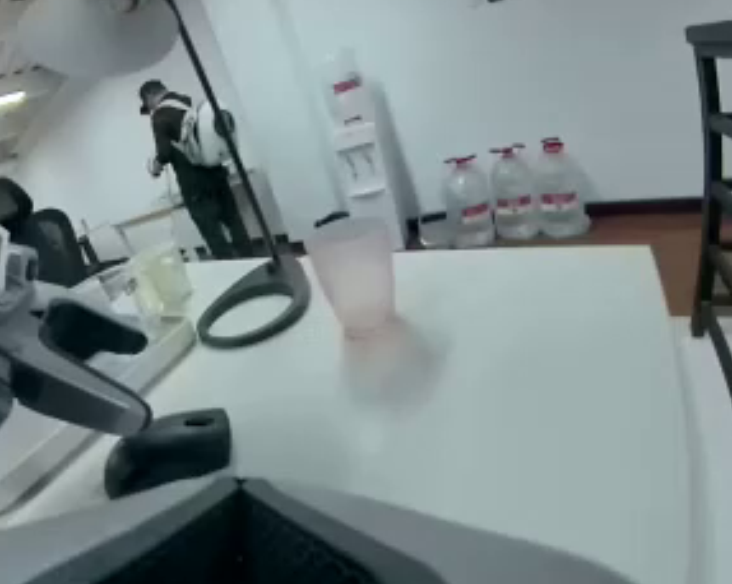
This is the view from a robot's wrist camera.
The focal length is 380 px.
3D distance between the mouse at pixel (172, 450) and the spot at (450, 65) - 253.2 cm.
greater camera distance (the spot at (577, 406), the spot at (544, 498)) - The spot at (577, 406).
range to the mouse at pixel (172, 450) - 23.4 cm.
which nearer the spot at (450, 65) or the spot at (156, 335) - The spot at (156, 335).
